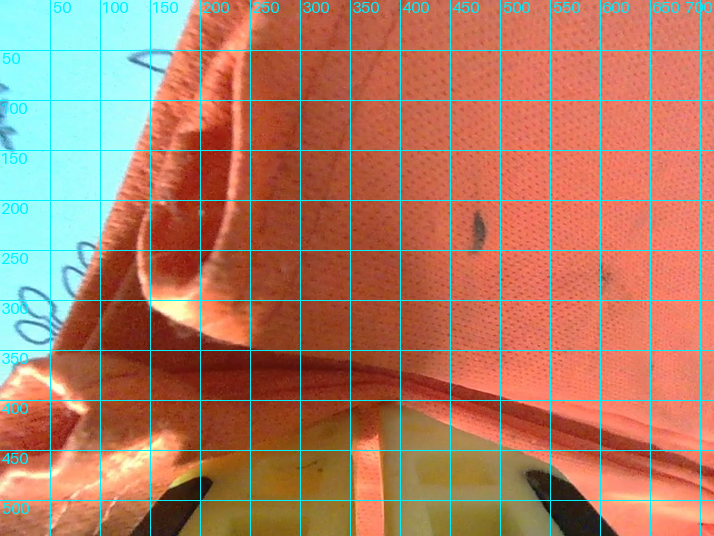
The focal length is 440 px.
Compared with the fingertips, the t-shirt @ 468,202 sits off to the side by 0.7 inches right.
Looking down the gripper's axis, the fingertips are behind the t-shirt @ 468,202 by 0.3 inches.
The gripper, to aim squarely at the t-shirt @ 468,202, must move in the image up.
